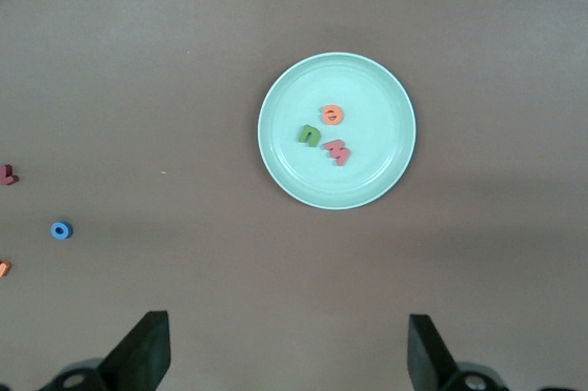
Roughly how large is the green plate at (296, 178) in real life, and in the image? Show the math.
Real span ≈ 19.8 cm
Edge pixels: (258, 131), (416, 131)
Apparent span = 416 - 258 = 158 px
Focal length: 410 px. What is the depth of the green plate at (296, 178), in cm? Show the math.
Depth = focal length × real span / apparent span = 410 × 19.8 / 158 = 51.4 cm
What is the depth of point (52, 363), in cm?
62.5
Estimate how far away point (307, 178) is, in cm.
54.6
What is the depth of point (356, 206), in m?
0.54
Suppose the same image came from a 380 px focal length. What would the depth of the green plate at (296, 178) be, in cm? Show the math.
Depth = focal length × real span / apparent span = 380 × 19.8 / 158 = 47.6 cm
